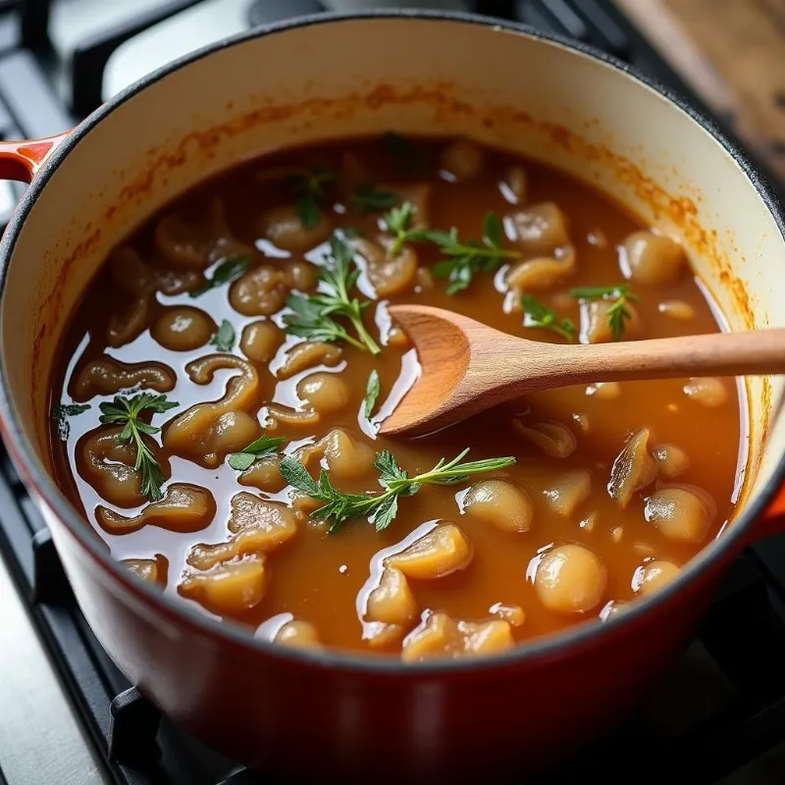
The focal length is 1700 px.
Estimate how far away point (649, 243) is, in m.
0.619
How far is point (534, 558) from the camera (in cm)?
54.4
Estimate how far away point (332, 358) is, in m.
0.584
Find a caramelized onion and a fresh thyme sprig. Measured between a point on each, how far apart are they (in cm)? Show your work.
Caramelized onion: at (165, 512), depth ≈ 53.9 cm
Fresh thyme sprig: at (387, 480), depth ≈ 54.5 cm
Offset across the image ≈ 7.1 cm
Depth offset = 54.5 − 53.9 = 0.6 cm
Straight-line distance = √(offset across the image² + depth offset²) = √(7.1² + 0.6²) = 7.1 cm
